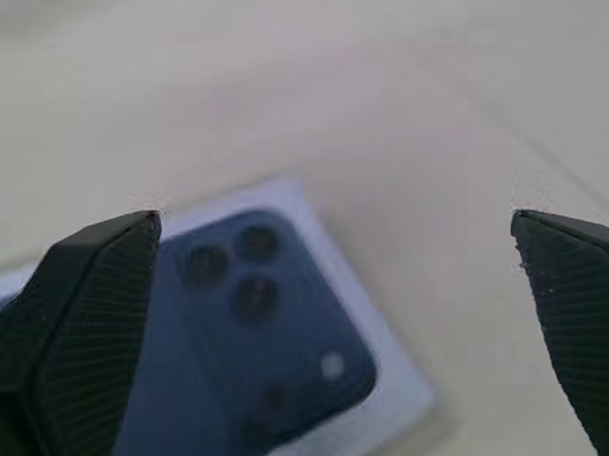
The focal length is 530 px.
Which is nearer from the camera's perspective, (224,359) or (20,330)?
(20,330)

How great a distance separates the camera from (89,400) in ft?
0.227

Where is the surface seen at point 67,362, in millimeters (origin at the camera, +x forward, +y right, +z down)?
(63, -29, 16)

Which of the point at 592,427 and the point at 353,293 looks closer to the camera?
the point at 592,427

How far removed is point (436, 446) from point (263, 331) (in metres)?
0.064

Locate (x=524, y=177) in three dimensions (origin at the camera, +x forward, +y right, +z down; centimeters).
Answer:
(24.7, 10.3, -2.4)

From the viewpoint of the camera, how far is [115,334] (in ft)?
0.255

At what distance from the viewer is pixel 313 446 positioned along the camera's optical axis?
16.2 cm

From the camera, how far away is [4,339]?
0.060m

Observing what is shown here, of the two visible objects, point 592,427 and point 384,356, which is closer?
point 592,427

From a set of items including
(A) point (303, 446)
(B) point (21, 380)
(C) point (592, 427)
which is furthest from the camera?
(A) point (303, 446)

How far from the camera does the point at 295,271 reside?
0.198 m

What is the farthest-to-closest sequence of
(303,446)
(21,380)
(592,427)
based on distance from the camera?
1. (303,446)
2. (592,427)
3. (21,380)

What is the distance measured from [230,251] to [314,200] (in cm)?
4.6

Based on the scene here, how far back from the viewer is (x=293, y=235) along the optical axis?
0.210 metres

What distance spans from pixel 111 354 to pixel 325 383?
0.109m

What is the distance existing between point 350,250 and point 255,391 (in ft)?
0.223

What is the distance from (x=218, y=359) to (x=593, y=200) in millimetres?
184

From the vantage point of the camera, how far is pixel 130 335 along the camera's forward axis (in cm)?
8.5

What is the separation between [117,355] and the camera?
78 millimetres

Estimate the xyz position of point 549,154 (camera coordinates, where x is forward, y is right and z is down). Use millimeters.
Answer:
(259, 121, -36)

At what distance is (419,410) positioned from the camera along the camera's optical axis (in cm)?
17.1
